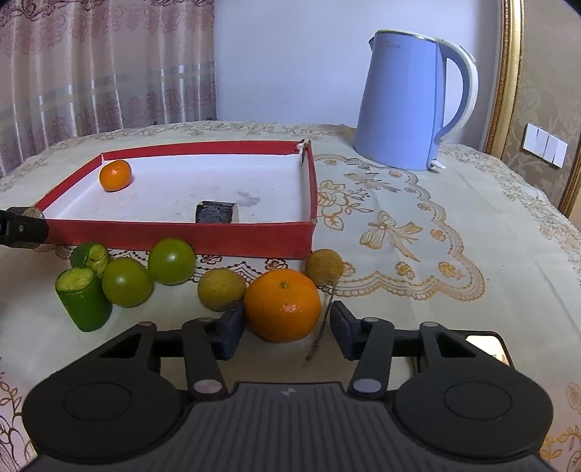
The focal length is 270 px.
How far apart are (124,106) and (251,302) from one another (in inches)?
43.16

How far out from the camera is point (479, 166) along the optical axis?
18.88 inches

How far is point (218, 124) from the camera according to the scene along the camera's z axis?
569 mm

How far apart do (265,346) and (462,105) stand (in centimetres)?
41.5

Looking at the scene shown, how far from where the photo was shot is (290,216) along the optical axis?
0.856 ft

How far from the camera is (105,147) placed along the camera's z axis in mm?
468

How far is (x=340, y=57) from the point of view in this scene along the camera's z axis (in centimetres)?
88.6

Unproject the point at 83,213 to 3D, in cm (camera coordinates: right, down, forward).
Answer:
(-24.4, -3.5, 25.6)

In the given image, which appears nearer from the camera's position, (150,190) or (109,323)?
(109,323)

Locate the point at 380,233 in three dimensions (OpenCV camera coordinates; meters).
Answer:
(0.088, -0.009, 0.248)

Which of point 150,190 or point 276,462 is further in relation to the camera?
point 150,190

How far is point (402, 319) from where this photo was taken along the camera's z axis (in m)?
0.168

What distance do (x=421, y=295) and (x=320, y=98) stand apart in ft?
3.450

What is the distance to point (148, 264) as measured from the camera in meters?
0.173

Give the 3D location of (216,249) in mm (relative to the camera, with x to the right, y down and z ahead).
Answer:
(-55, 6, 205)

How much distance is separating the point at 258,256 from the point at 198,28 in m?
1.346

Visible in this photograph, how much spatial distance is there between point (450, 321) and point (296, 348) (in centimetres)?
11.4

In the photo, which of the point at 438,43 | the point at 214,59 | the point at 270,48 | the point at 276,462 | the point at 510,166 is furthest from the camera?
the point at 214,59

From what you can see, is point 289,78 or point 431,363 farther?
point 289,78

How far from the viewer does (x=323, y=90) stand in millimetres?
997

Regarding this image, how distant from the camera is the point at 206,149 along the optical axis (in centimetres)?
34.2

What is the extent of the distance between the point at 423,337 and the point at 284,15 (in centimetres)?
125.0

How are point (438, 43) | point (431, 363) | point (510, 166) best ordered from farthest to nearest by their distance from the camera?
1. point (510, 166)
2. point (438, 43)
3. point (431, 363)
